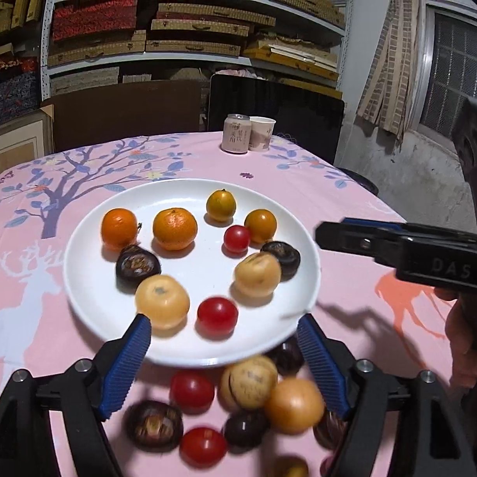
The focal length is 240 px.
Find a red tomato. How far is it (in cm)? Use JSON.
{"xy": [237, 238], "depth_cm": 25.0}
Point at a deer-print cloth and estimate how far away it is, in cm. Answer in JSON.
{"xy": [22, 236], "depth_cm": 24.6}
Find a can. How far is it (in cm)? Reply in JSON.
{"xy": [237, 127], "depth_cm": 49.1}
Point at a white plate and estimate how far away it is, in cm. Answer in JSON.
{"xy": [204, 271], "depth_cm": 24.1}
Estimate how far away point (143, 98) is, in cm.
102.6
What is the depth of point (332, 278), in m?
0.262
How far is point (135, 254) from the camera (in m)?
0.212
